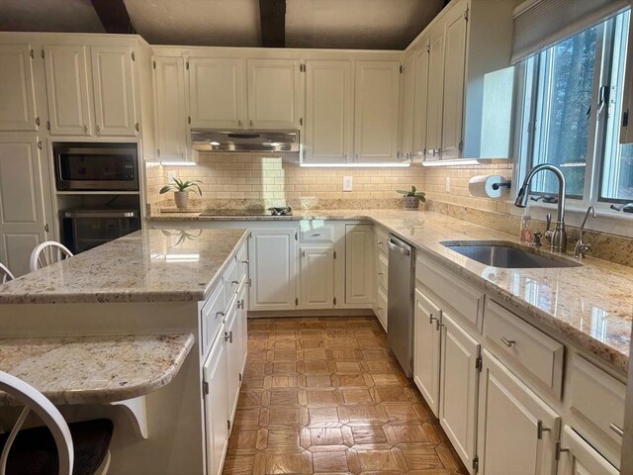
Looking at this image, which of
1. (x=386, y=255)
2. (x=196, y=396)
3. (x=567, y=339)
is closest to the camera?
(x=567, y=339)

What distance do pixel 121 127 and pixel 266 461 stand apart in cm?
286

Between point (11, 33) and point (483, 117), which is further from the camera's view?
point (11, 33)

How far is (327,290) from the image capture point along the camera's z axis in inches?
148

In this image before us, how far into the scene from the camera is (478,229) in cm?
279

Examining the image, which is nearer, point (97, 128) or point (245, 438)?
point (245, 438)

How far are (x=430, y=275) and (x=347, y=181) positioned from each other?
7.40 feet

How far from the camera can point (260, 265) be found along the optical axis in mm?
3660

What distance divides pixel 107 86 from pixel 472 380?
3.46m

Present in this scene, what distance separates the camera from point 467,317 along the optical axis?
1677 mm

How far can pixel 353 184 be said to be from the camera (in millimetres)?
4246

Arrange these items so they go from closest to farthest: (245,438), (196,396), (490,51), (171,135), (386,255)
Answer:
(196,396) < (245,438) < (490,51) < (386,255) < (171,135)

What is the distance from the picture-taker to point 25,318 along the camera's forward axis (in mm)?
1271

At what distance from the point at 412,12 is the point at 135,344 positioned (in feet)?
12.3

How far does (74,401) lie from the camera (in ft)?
3.14

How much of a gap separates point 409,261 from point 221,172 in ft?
7.82

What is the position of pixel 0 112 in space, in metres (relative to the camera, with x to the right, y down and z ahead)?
(-2.56, -1.01, 3.42)

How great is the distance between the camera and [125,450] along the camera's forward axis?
131 cm

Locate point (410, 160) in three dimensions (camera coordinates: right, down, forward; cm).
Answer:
(84, -68, 374)

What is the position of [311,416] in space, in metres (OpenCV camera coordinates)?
(-0.03, 0.96, 2.28)

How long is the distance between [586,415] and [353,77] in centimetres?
342

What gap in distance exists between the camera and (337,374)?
274 cm

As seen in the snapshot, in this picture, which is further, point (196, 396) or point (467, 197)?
point (467, 197)
